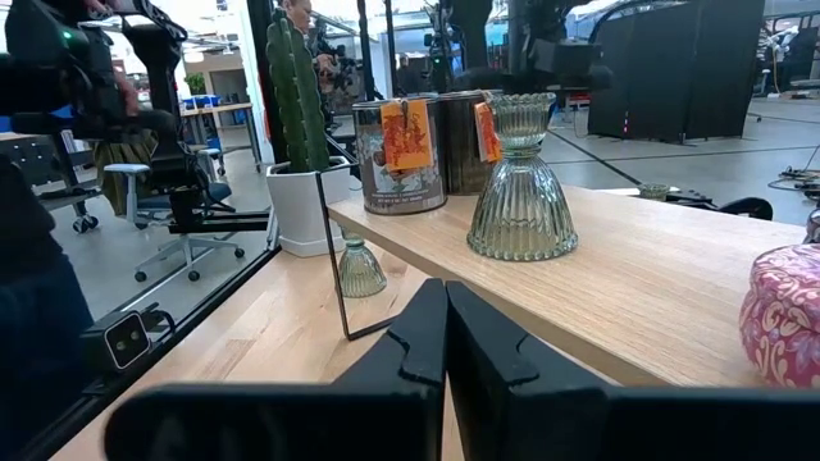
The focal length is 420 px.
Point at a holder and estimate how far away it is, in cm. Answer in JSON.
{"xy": [520, 186], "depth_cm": 24.8}
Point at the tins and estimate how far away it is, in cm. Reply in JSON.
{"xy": [400, 155], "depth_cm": 31.9}
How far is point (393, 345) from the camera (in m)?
0.070
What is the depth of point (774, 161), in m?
3.712
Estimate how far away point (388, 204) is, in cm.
33.6
